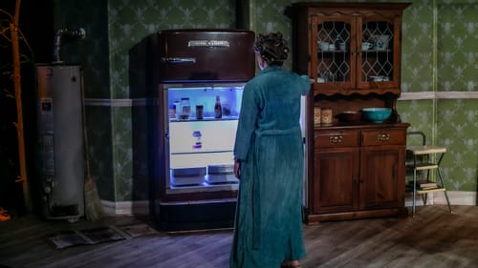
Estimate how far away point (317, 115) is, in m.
4.895
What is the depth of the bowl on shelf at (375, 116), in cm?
493.4
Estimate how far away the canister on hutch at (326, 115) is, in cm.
493.0
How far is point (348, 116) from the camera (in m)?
4.969
